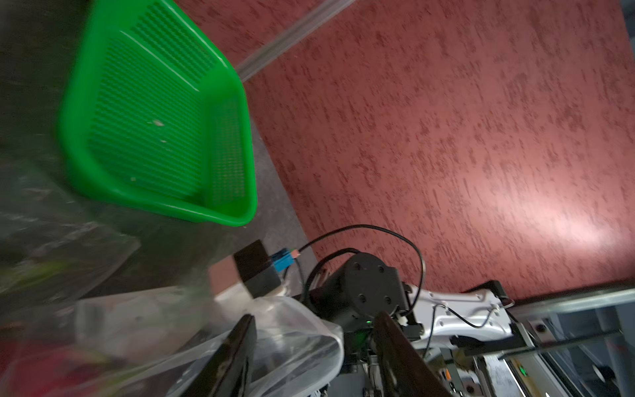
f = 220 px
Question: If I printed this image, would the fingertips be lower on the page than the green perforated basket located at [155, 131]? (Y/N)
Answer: Y

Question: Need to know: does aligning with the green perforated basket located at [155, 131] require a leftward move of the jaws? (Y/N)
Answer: Y

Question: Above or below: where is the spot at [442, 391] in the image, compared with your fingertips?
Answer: below

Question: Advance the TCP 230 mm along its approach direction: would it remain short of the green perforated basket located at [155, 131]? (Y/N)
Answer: Y

